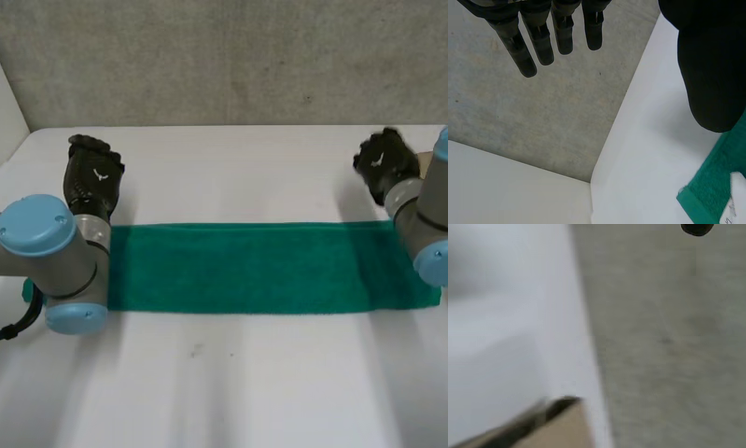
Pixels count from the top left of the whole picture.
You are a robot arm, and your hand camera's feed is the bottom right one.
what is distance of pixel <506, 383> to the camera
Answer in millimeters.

approximately 310 millimeters

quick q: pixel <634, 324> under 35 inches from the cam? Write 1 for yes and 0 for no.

1

